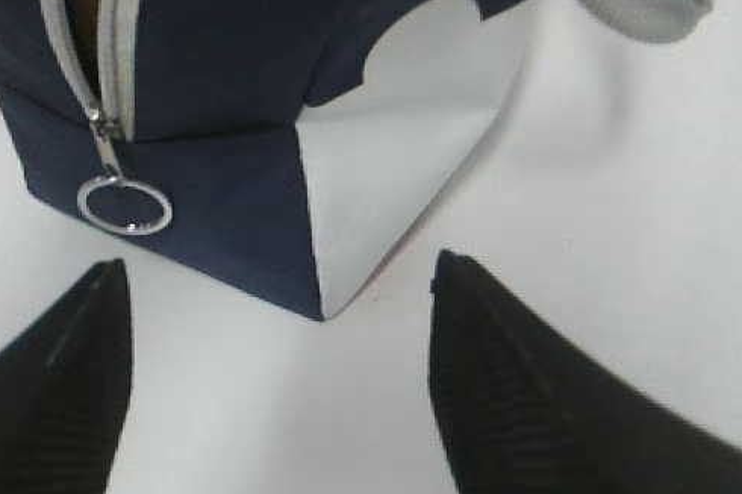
(1) Horizontal and vertical move so the jaws point at the grey strap near (657, 12)? Measure in centimeters. Format: JSON Count right and up as positive.
Solution: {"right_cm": 10.5, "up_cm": 2.4}
(2) Project the fingertip-to-grey strap near (657, 12) vector onto the approach axis: how long is it? Measure in centimeters. Format: JSON
Solution: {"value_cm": 9.8}
